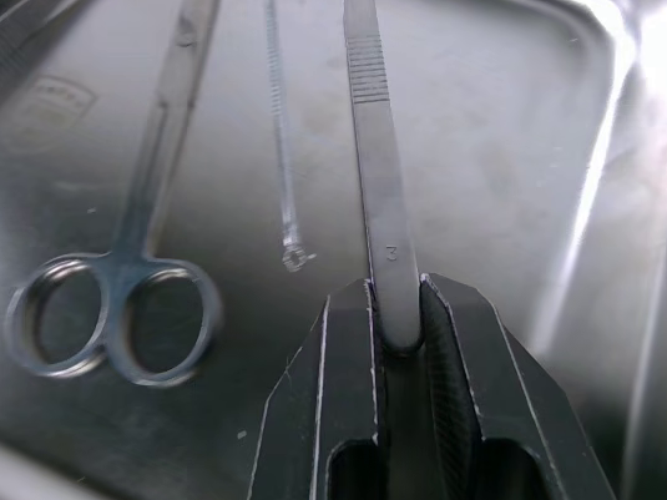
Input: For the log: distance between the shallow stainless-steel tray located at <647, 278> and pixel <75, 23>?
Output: About 0.169 m.
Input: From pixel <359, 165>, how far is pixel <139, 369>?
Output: ~0.067 m
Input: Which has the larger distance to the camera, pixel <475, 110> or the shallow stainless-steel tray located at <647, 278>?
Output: Pixel <475, 110>, by depth.
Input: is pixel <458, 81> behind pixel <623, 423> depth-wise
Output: yes
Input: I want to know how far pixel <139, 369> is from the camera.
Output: The depth is 0.103 m.
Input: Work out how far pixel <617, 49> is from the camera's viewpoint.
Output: Maybe 0.131 m.
